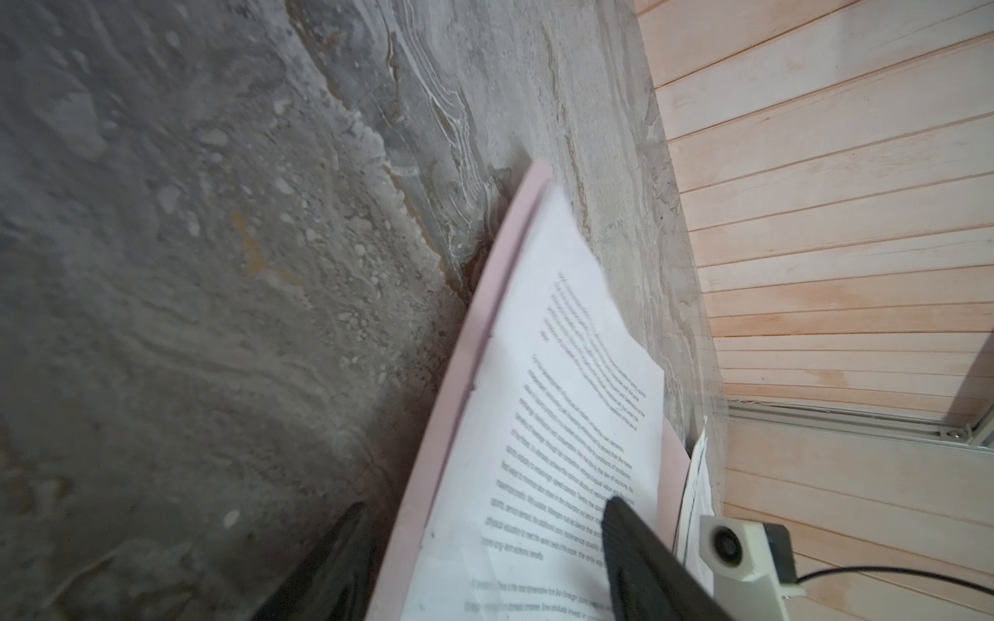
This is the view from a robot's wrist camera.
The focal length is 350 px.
What's the approach distance from the fingertips to the sheet near (557,445)?
1: 1.5 inches 2: 2.3 inches 3: 3.4 inches 4: 5.1 inches
2: 2.3 inches
Which way to the sheet near (557,445) from the tool tip, left or right?
1: right 2: left
1: right
